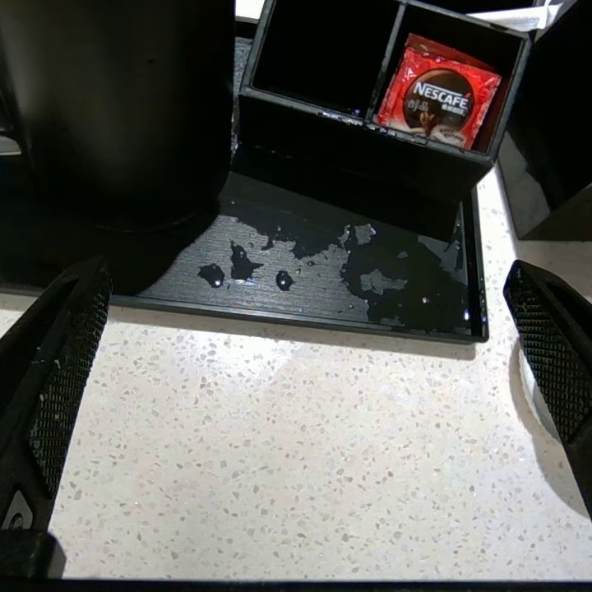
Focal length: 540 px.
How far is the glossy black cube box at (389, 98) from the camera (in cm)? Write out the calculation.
Real size ≈ 16.3 cm
Endpoints: (250, 55), (502, 134)
Size in the image = √((502 − 250)² + (134 − 55)²) = 264 px
Depth = focal length × real size / size in the image = 540 × 16.3 / 264 = 33.3 cm
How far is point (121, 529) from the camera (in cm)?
30.7
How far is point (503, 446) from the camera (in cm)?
34.3
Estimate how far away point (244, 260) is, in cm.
35.4
